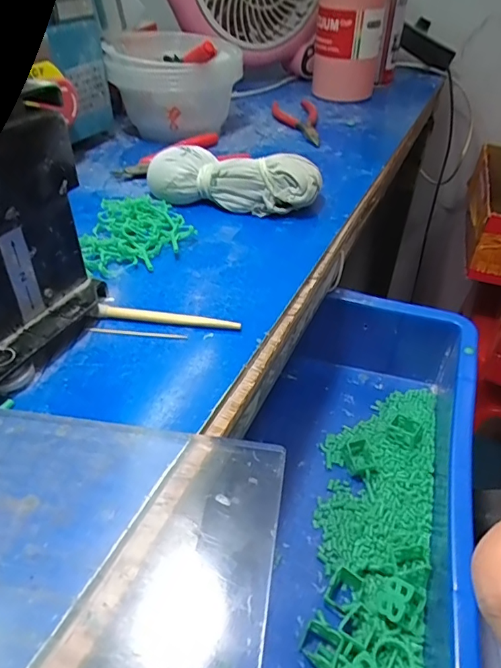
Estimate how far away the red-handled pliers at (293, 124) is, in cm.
55.5
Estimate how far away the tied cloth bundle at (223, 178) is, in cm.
39.7
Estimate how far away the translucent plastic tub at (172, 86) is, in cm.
50.3
